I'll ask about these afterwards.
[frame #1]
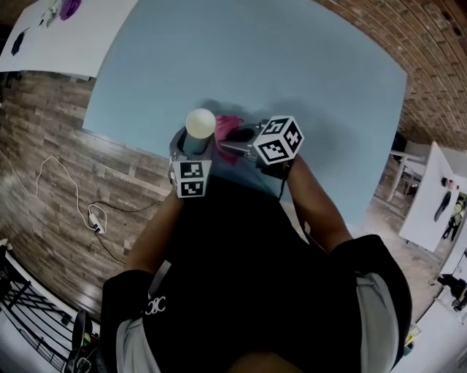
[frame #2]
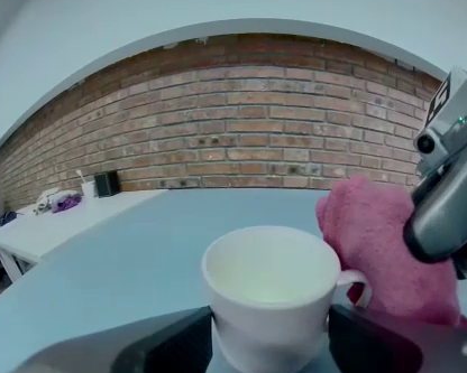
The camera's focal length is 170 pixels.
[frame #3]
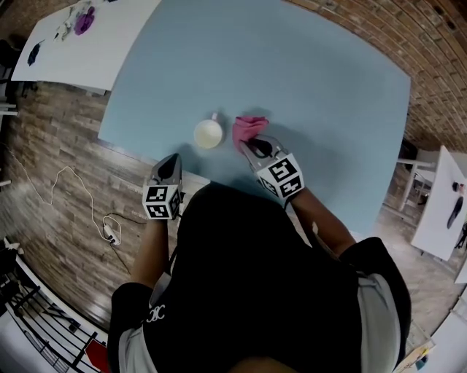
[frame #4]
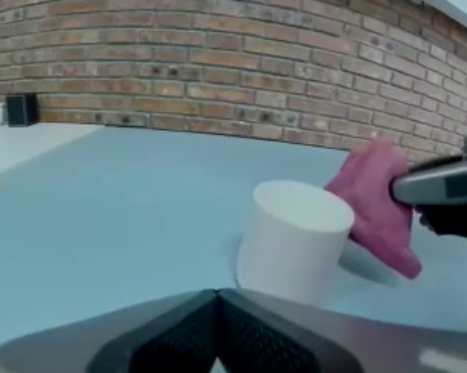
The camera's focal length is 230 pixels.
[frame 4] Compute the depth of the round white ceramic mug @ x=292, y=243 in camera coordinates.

Its depth is about 6.3 in.

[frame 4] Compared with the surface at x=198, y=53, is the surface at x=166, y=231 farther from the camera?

no

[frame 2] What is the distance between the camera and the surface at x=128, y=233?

About 13.8 in.

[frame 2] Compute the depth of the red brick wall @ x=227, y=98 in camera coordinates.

I'd say 27.0 in.

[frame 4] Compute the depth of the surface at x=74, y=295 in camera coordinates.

Looks like 6.4 in.

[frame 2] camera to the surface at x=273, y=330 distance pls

Roughly 2.6 in from the viewpoint.

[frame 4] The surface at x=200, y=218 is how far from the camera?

12.0 in from the camera.

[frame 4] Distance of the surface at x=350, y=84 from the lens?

29.7 in or so.

